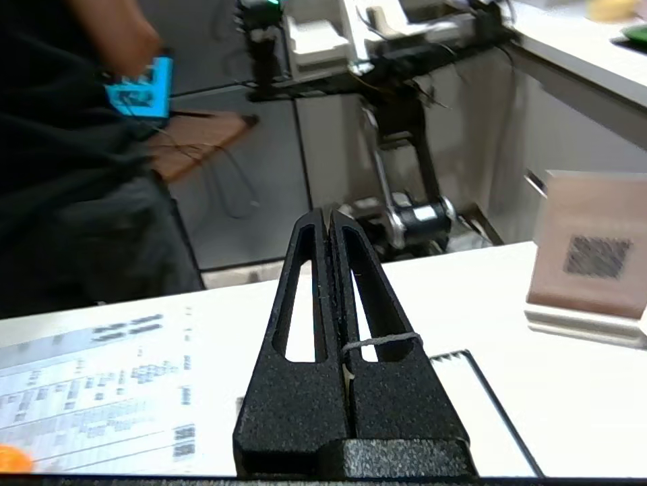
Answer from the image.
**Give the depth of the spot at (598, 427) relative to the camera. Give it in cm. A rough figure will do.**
36 centimeters

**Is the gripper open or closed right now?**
Closed, fingertips together.

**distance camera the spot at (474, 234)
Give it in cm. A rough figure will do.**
155 centimeters

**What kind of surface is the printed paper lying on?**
A white tabletop.

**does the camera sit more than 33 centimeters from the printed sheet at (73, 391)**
yes

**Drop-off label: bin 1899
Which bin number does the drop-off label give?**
The label gives bin 1899.

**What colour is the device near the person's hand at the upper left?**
It's bright blue.

